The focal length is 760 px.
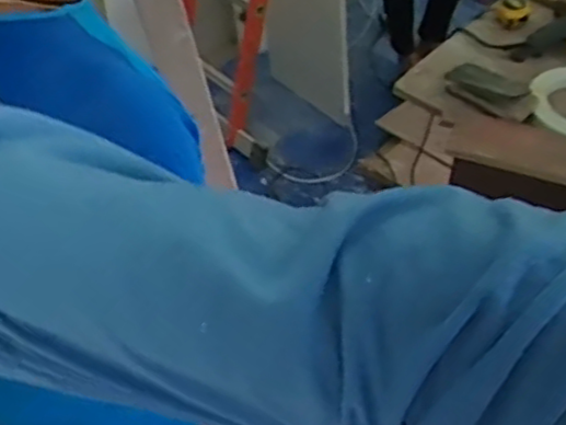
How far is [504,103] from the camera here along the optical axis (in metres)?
1.348

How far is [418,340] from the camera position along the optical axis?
22.4 centimetres

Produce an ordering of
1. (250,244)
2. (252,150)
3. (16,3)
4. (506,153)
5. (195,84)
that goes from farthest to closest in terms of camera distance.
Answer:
1. (252,150)
2. (506,153)
3. (195,84)
4. (16,3)
5. (250,244)

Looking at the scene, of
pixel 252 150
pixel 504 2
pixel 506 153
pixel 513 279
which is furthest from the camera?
pixel 252 150

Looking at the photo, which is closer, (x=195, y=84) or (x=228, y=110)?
(x=195, y=84)

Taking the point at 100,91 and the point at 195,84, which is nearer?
the point at 100,91

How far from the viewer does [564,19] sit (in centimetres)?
148.9

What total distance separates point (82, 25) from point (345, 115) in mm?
2258

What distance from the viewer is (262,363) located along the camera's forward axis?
0.782ft

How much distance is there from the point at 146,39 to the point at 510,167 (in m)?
0.639

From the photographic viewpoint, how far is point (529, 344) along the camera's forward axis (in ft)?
0.697

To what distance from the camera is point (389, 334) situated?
8.96 inches

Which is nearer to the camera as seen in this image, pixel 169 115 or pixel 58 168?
pixel 58 168

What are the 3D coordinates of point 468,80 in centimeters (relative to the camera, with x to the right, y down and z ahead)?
(34.3, -24.5, 139.5)

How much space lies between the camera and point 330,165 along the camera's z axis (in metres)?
2.540

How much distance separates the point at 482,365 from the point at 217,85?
243.4 cm

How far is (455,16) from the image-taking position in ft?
8.781

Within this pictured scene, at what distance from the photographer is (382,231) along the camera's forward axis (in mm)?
237

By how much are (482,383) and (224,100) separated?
2.447 m

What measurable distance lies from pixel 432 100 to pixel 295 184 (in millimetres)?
1060

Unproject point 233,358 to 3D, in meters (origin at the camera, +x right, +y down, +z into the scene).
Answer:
(-0.015, 0.046, 0.239)

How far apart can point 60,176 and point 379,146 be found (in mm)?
2365

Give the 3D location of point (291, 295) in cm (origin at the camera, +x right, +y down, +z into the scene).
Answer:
(0.3, 2.5, 23.4)
